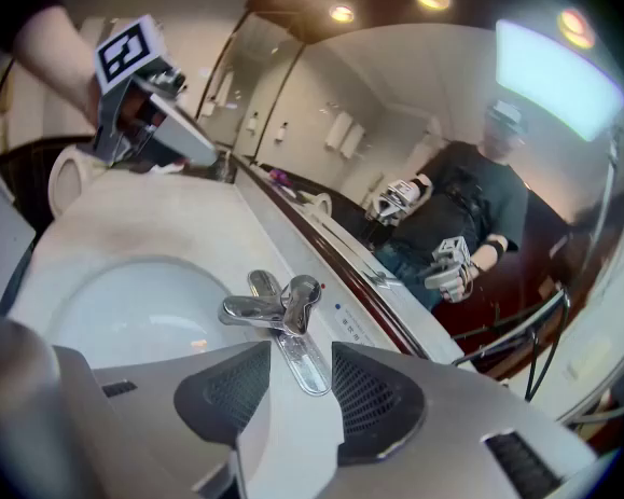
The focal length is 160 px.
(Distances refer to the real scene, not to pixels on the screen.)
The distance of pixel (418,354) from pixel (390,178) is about 5.9 feet.
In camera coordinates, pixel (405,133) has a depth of 4.6 feet.
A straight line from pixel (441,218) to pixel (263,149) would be 4.4 feet long.
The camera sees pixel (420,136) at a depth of 4.3 feet.
